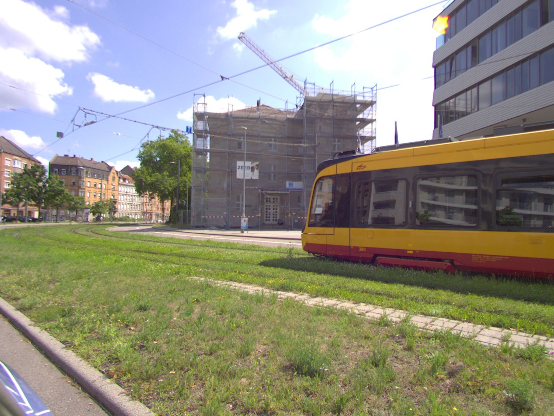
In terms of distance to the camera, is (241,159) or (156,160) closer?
(241,159)

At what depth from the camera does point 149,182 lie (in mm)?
59045

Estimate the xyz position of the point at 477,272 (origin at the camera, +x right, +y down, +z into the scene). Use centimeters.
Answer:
(456, 142, 779)

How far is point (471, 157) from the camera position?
7.98 m

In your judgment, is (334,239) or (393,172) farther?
(334,239)

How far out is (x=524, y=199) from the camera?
23.8 ft

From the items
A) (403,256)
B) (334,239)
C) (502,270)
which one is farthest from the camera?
(334,239)

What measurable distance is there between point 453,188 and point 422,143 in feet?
7.29

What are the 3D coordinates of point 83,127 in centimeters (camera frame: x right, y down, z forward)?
(-924, -373, 1713)

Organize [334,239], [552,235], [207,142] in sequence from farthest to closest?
[207,142], [334,239], [552,235]

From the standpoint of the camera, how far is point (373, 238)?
31.2ft

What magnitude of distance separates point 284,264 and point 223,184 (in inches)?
1222

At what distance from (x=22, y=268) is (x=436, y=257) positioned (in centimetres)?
1079

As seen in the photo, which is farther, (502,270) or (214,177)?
(214,177)

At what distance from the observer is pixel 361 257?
9840 millimetres

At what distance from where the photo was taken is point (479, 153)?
784cm

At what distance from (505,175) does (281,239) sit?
16437 millimetres

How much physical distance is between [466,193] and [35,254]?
14855 millimetres

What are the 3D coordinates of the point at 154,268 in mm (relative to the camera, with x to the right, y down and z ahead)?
(-3153, 1510, 9171)

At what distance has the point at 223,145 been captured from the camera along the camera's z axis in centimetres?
4031

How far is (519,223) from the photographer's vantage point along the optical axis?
23.5ft

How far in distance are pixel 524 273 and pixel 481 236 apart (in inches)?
42.6

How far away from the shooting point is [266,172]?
129ft
